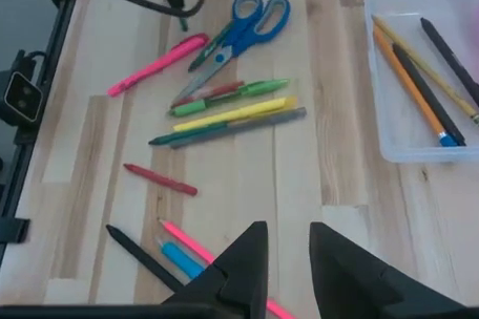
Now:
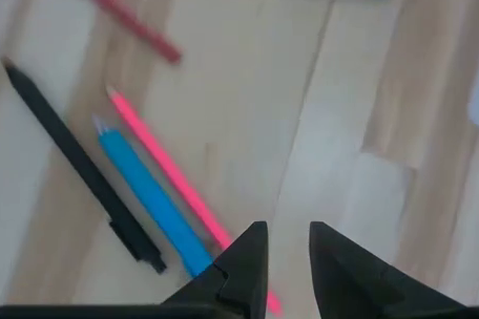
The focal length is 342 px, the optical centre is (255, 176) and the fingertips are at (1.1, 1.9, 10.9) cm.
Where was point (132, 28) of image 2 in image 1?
[167, 185]
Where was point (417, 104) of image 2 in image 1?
[348, 165]
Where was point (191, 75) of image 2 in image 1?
[206, 198]
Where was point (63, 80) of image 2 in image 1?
[137, 225]
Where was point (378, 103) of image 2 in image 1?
[323, 175]
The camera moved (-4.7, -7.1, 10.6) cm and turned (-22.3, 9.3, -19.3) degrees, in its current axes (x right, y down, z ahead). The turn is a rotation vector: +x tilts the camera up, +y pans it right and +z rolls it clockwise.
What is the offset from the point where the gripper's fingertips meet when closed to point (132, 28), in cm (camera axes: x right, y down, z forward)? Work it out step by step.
In image 1: (167, 185)
Lens distortion: small
Corrected for the turn = (167, 185) rotated by (22.3, -9.3, 19.3) degrees = (121, -1)
Parallax in y = -1 - 28 = -29 px
Pixels from centre = -1 - 176 = -177 px
Depth = (focal length · move down - pixels from centre · move ahead) / parallax = (342 · (-7.1) - (-177) · 10.6) / (-29) = (-2428.2 - (-1876.2)) / (-29) = -552 / (-29) = 19.0 cm
Right of the camera = (x - centre x) · depth / focal length = (132 - 255) · 19.0 / 342 = -6.8 cm
Down from the camera = (y - centre y) · depth / focal length = (28 - 176) · 19.0 / 342 = -8.2 cm
Offset = (right, down, depth) - fingertips = (-6.8, -8.2, 19.0) - (1.1, 1.9, 10.9) = (-7.9, -10.1, 8.1) cm
Between the fingers? no
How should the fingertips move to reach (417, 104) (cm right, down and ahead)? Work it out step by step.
In image 1: (348, 165)
Lens distortion: small
Corrected for the turn = (348, 165) rotated by (22.3, -9.3, 19.3) degrees = (317, 53)
Parallax in x = 317 - 417 = -100 px
Pixels from centre = 317 - 255 = 62 px
Depth = (focal length · move right - pixels from centre · move ahead) / parallax = (342 · (-4.7) - 62 · 10.6) / (-100) = (-1607.4 - 657.2) / (-100) = -2264.6 / (-100) = 22.6 cm
Right of the camera = (x - centre x) · depth / focal length = (417 - 255) · 22.6 / 342 = 10.7 cm
Down from the camera = (y - centre y) · depth / focal length = (104 - 176) · 22.6 / 342 = -4.8 cm
Offset = (right, down, depth) - fingertips = (10.7, -4.8, 22.6) - (1.1, 1.9, 10.9) = (9.6, -6.7, 11.7) cm
Between the fingers? no
